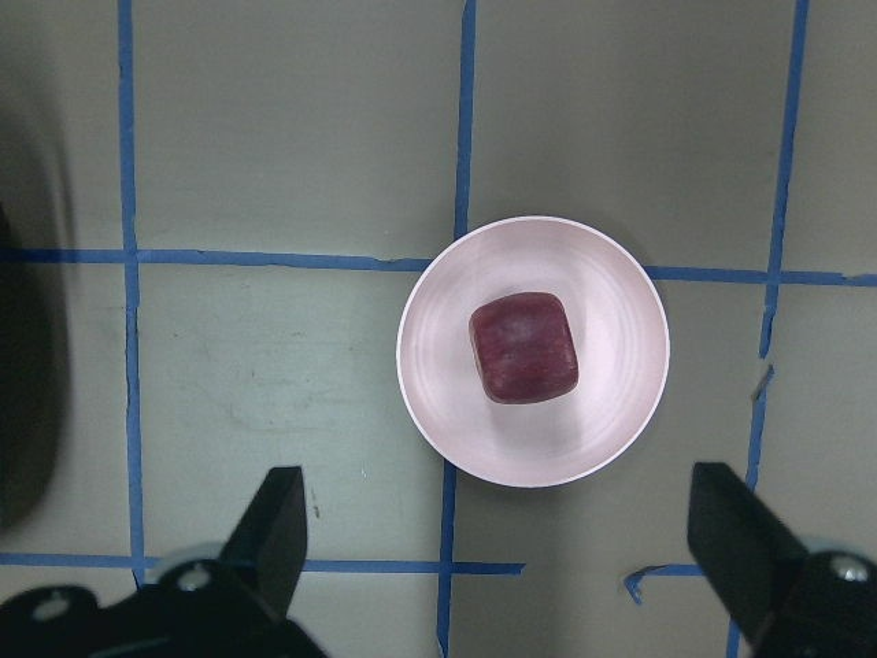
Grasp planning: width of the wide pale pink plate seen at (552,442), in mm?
The real width of the wide pale pink plate seen at (552,442) is roughly 194 millimetres.
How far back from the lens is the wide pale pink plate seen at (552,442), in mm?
The wide pale pink plate seen at (552,442) appears at a camera distance of 483 millimetres.
